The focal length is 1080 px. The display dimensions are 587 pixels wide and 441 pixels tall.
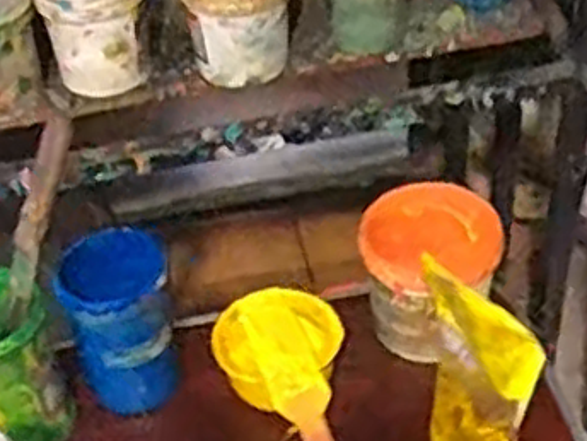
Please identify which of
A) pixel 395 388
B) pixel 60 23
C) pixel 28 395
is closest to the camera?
pixel 28 395

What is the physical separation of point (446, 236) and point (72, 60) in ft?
1.572

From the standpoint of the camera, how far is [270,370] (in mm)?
949

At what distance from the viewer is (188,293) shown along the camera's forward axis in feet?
6.162

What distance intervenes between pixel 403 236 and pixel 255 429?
0.735 ft

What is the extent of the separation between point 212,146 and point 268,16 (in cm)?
15.5

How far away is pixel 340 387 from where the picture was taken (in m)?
1.079

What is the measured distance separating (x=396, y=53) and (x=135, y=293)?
49.4cm

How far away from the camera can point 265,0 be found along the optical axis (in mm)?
1167

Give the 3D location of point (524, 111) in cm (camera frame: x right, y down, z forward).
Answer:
(33.3, -15.6, 156.6)

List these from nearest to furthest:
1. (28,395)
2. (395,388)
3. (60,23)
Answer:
(28,395) < (395,388) < (60,23)

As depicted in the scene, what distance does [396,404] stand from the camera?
1056 mm

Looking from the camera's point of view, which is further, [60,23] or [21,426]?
[60,23]

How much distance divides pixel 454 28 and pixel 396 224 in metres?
0.399

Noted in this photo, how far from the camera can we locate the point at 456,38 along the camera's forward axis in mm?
1294

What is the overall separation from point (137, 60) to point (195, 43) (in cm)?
7.4

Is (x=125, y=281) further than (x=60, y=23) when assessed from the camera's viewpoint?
No

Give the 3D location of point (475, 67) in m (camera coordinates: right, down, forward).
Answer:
(0.223, -0.187, 1.333)

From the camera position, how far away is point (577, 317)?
1658 millimetres

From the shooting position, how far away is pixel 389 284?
3.217ft

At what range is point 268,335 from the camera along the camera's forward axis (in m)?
0.968

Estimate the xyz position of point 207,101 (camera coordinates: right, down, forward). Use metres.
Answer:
(-0.101, -0.138, 1.259)

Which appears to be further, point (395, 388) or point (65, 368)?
point (395, 388)
